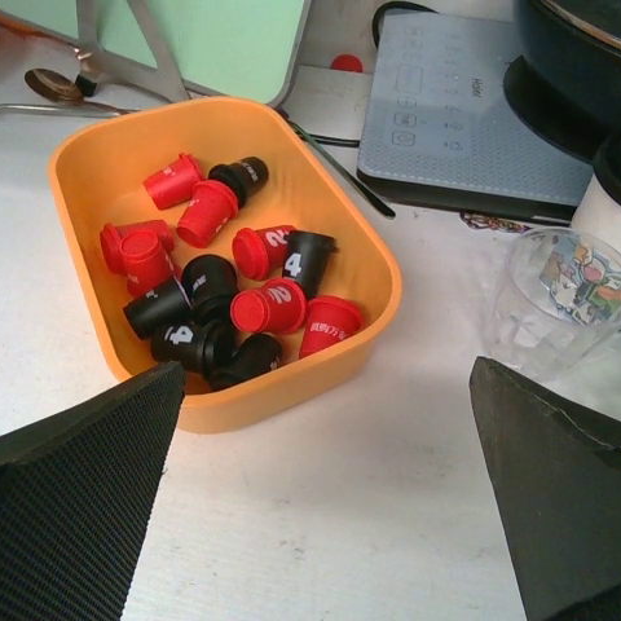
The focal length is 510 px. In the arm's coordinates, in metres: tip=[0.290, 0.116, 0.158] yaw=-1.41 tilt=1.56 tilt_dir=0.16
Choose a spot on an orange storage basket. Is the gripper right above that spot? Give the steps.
Orange storage basket: pixel (100, 167)
Spot straight below the gripper: (310, 527)
Gap right in the image ≈ -0.159 m
Gap up in the image ≈ 0.234 m
Image right, in the arm's axes = (cos(yaw), sin(yaw)) = (cos(-1.41), sin(-1.41)) = (0.160, -0.987)
Image up, in the arm's axes = (-sin(yaw), cos(yaw)) = (0.987, 0.160)
Move = gap right × image right + gap up × image up = -0.159 × (0.160, -0.987) + 0.234 × (0.987, 0.160) = (0.206, 0.194) m
New position = tip + move = (0.290, 0.116) + (0.206, 0.194) = (0.496, 0.310) m
Distance to move = √(0.206² + 0.194²) = 0.283 m
Lined up (within 0.02 m)? 0.283 ≥ 0.02, so no
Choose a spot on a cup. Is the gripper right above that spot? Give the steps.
Cup: pixel (569, 291)
Spot straight below the gripper: (310, 527)
Gap right in the image ≈ 0.164 m
Gap up in the image ≈ 0.136 m
Image right, in the arm's axes = (cos(yaw), sin(yaw)) = (cos(-1.41), sin(-1.41)) = (0.160, -0.987)
Image up, in the arm's axes = (-sin(yaw), cos(yaw)) = (0.987, 0.160)
Move = gap right × image right + gap up × image up = 0.164 × (0.160, -0.987) + 0.136 × (0.987, 0.160) = (0.160, -0.140) m
New position = tip + move = (0.290, 0.116) + (0.160, -0.140) = (0.450, -0.024) m
Distance to move = √(0.160² + (-0.140)²) = 0.213 m
Lined up (within 0.02 m)? 0.213 ≥ 0.02, so no
